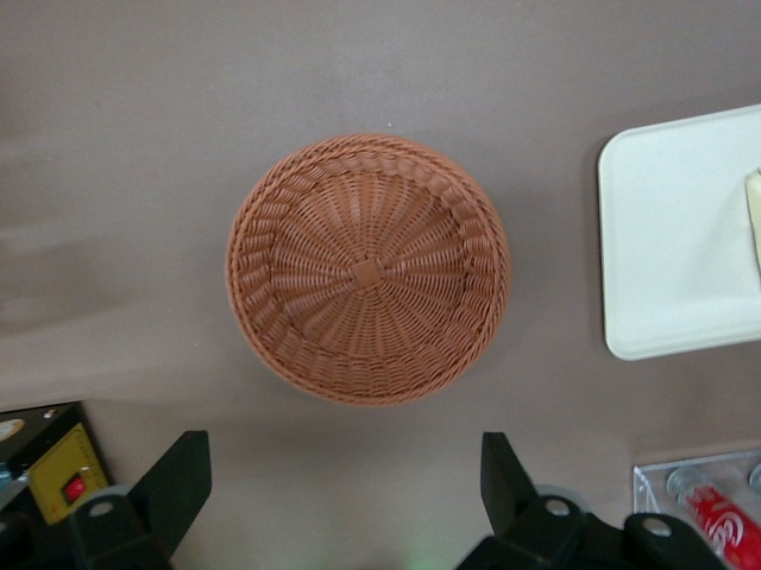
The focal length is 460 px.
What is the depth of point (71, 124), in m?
0.482
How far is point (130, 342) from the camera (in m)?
0.560
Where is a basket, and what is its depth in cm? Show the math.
Pixel: (369, 255)
Endpoints: (230, 235), (505, 303)
Apparent span = sqrt((505 - 230)^2 + (303 - 235)^2) = 283 px
True span ≈ 28.7 cm
Depth = focal length * true span / apparent span = 460 * 28.7 / 283 = 46.7 cm
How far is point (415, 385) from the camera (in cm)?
52.1
